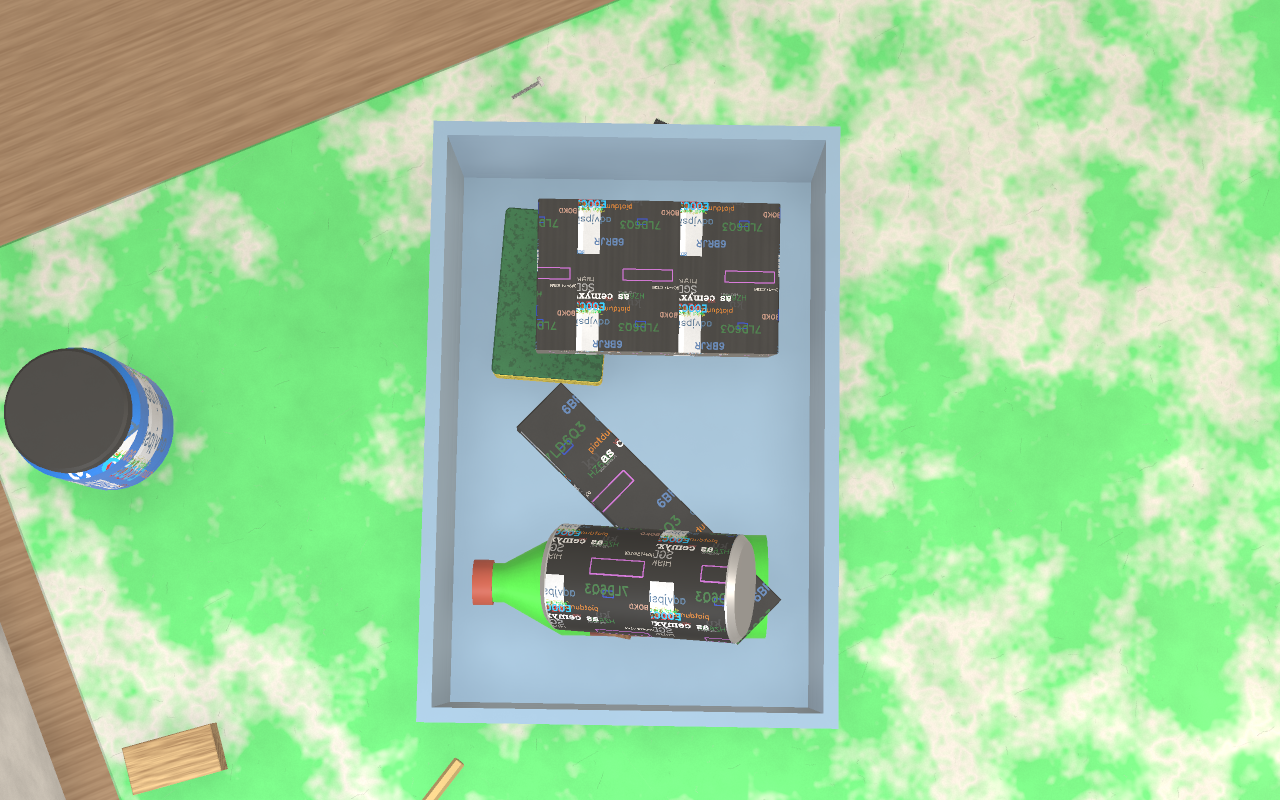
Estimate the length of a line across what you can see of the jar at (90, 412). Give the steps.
Actual size ≈ 8.4 cm
Edge pixels: (68, 480), (109, 356)
Size in the image = √((109 − 68)² + (480 − 356)²) = 131 px
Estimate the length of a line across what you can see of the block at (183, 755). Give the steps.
Actual size ≈ 6.4 cm
Edge pixels: (127, 771), (221, 745)
Size in the image = √((221 − 127)² + (771 − 745)²) = 98 px
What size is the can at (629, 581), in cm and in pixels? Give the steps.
Actual size ≈ 13.1 cm
Edge pixels: (540, 576), (754, 589)
Size in the image = √((754 − 540)² + (589 − 576)²) = 214 px
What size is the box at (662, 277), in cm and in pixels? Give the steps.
Actual size ≈ 15.6 cm
Edge pixels: (537, 275), (778, 280)
Size in the image = √((778 − 537)² + (280 − 275)²) = 241 px
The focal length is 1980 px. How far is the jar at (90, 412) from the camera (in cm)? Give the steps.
Depth = focal length × actual size / size in the image = 1980 × 8.4 / 131 = 127.0 cm
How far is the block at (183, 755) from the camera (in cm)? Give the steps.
Depth = focal length × actual size / size in the image = 1980 × 6.4 / 98 = 129.3 cm
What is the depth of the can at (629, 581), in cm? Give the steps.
Depth = focal length × actual size / size in the image = 1980 × 13.1 / 214 = 121.2 cm
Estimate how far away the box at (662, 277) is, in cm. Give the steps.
Depth = focal length × actual size / size in the image = 1980 × 15.6 / 241 = 128.2 cm
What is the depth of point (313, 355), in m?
1.366
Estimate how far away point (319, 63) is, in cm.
219.4
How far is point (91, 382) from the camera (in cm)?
124.8
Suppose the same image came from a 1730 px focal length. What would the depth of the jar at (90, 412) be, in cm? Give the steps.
Depth = focal length × actual size / size in the image = 1730 × 8.4 / 131 = 110.9 cm
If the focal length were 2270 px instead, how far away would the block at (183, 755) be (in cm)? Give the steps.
Depth = focal length × actual size / size in the image = 2270 × 6.4 / 98 = 148.2 cm
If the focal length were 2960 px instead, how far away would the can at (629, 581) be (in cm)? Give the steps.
Depth = focal length × actual size / size in the image = 2960 × 13.1 / 214 = 181.2 cm
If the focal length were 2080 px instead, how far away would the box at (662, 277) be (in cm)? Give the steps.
Depth = focal length × actual size / size in the image = 2080 × 15.6 / 241 = 134.6 cm
